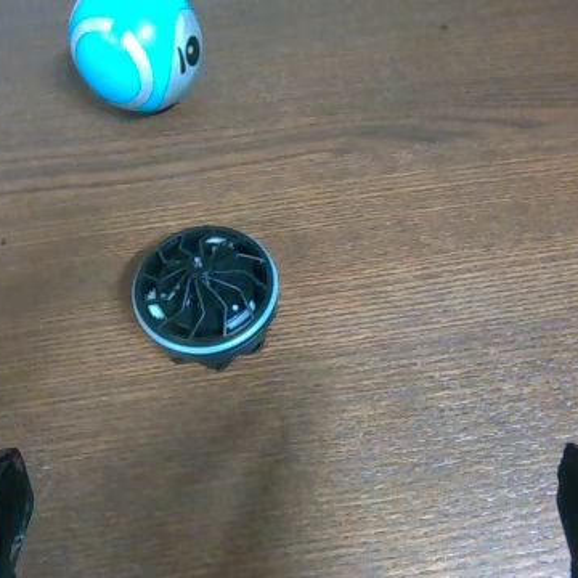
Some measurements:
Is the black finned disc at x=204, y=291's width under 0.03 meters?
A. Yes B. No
B
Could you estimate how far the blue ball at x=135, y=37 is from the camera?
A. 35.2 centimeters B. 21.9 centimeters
B
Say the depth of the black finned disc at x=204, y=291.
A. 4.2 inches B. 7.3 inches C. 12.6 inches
B
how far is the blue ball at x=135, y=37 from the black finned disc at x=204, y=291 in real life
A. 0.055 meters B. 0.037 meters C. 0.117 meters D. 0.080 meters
C
